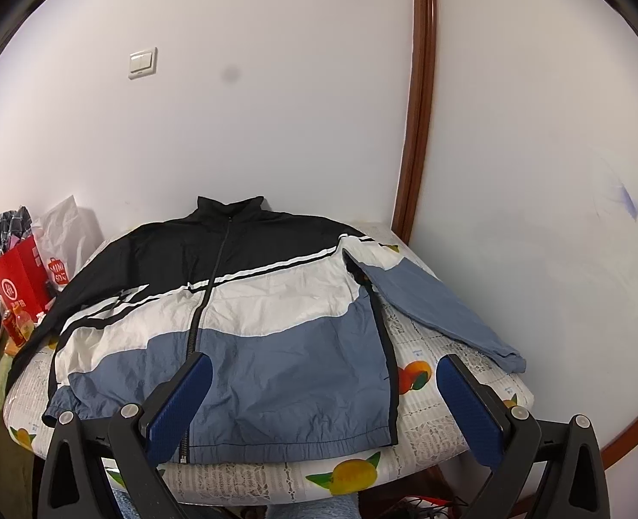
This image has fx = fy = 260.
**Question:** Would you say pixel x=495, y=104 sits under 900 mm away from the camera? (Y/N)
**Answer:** Y.

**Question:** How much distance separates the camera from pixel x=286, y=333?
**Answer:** It's about 371 mm away.

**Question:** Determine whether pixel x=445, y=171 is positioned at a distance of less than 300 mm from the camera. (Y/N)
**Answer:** N.

